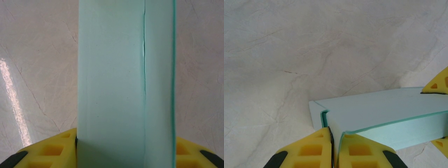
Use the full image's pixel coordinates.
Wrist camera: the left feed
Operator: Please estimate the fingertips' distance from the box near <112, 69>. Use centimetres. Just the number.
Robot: 4.7
